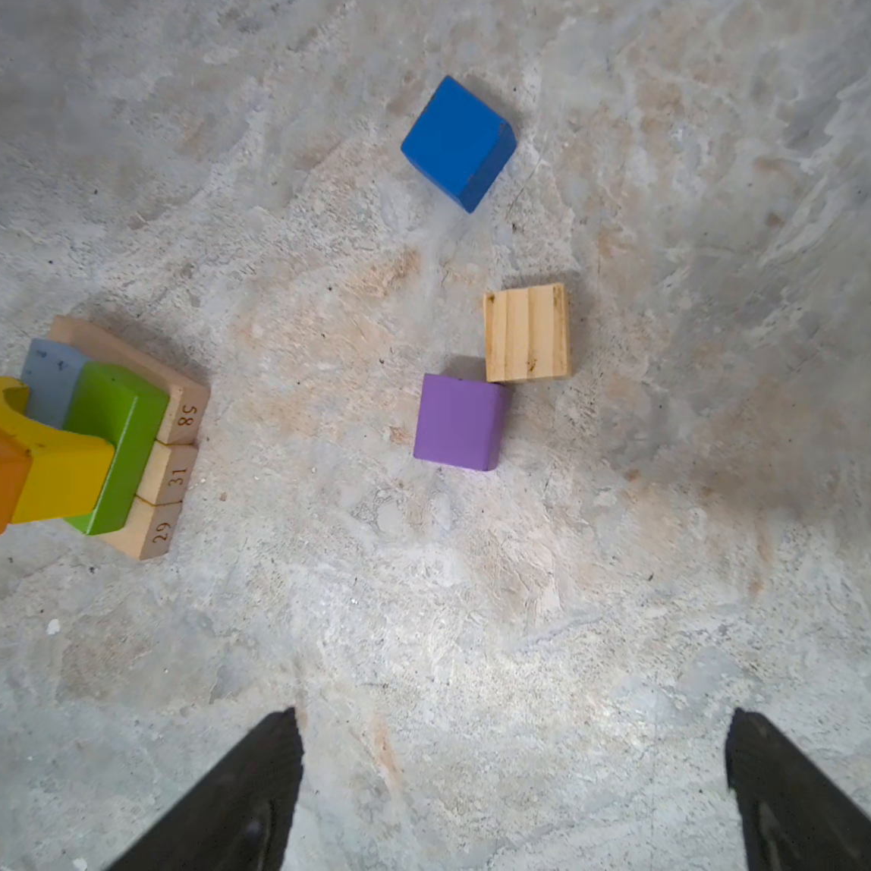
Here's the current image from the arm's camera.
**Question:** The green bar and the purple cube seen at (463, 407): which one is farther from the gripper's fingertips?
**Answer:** The green bar

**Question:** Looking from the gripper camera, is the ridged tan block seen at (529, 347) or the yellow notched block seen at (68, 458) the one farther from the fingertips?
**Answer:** The yellow notched block

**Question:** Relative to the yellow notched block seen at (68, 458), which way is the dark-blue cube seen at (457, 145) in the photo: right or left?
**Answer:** Right

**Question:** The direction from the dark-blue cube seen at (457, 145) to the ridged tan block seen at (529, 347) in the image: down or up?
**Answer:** Down

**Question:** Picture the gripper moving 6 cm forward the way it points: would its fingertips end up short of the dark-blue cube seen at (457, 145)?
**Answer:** Yes

